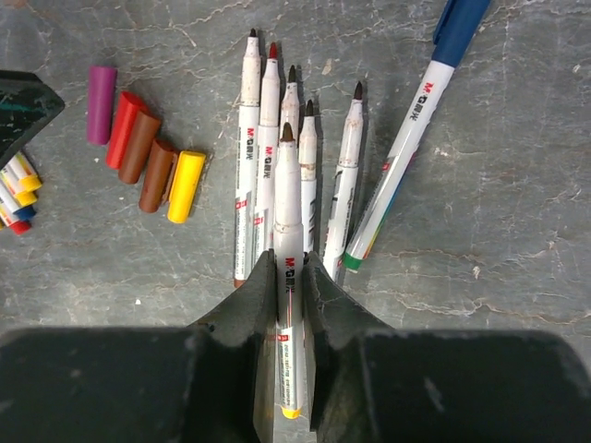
[request] Would moving the gripper 40 mm in its pointing direction leave it still before the stubby purple plastic pen cap @ (102, 76)? Return a boolean.
[reply] true
[request] Would moving the gripper 30 mm in its pointing direction leave it still before the blue cap @ (463, 16)? Return a boolean.
[reply] true
[request] is the stubby purple plastic pen cap @ (102, 76) on the gripper's right side
Return a boolean.
[reply] false
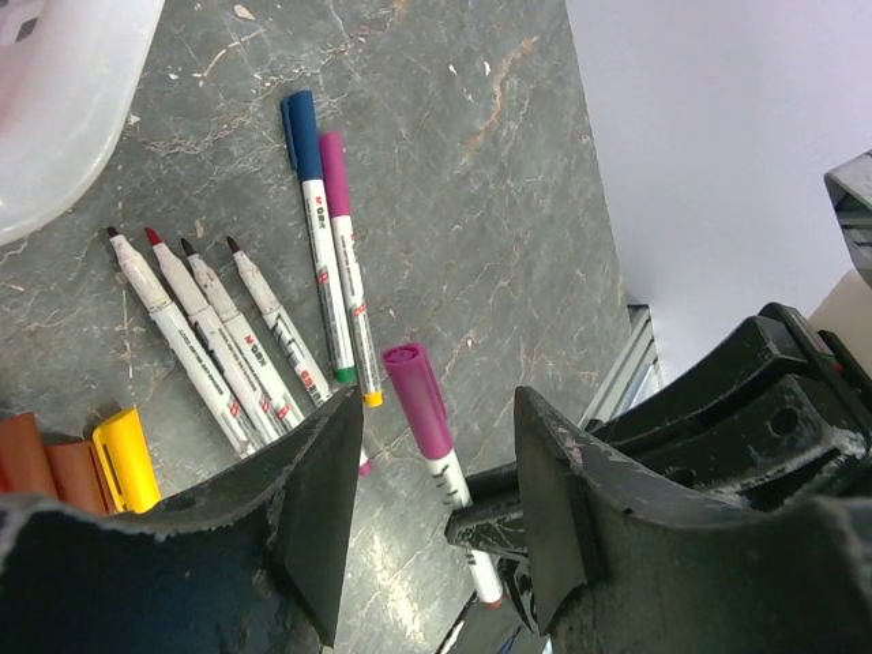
[request] is the white perforated plastic basket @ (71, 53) on the gripper's right side
Return a boolean.
[reply] false
